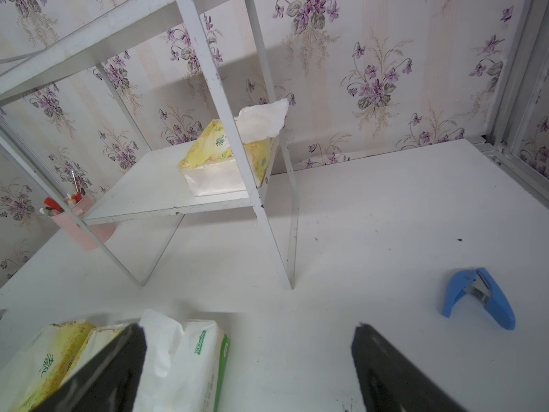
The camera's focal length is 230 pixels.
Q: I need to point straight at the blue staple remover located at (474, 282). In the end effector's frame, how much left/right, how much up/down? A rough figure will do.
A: right: 25 cm and down: 9 cm
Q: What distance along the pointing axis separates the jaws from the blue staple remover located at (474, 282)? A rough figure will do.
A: 13 cm
